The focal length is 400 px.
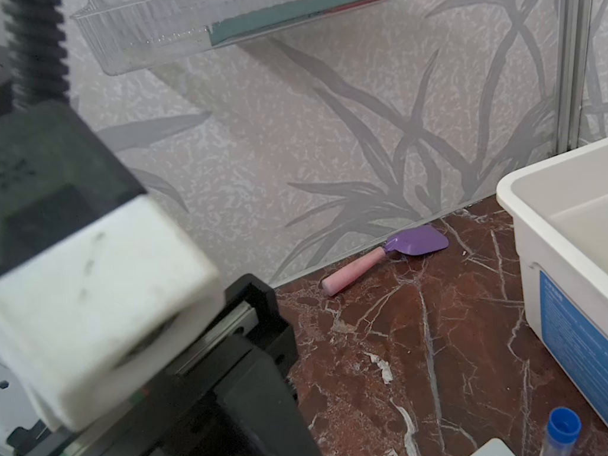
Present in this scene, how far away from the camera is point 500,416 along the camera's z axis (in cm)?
36.2

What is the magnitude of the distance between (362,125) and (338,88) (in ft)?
0.217

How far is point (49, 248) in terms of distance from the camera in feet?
0.234

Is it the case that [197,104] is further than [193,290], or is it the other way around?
[197,104]

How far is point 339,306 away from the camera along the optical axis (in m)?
0.561

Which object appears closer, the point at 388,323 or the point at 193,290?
the point at 193,290

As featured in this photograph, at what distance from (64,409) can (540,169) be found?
0.405 metres

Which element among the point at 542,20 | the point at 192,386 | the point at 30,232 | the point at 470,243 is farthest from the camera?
the point at 542,20

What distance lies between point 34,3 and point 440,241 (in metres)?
0.567

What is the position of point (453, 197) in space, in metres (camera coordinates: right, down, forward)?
(0.288, -0.053, 0.732)

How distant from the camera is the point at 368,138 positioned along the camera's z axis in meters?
0.654

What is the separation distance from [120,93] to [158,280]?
57.0cm

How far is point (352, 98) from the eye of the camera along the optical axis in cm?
62.3

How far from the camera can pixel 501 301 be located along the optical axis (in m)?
0.468

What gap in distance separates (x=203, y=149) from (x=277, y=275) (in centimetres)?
24.4

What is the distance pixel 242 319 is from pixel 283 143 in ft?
1.650

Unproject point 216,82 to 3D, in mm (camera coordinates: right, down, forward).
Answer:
(-113, -184, 585)

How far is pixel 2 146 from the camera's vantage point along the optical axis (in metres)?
0.078

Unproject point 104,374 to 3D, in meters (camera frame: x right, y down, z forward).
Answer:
(-0.032, 0.023, 0.070)

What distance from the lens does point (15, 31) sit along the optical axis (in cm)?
9.3

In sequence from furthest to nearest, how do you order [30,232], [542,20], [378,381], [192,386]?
1. [542,20]
2. [378,381]
3. [192,386]
4. [30,232]

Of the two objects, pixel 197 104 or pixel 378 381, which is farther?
pixel 197 104

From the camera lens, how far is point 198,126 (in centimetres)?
60.8
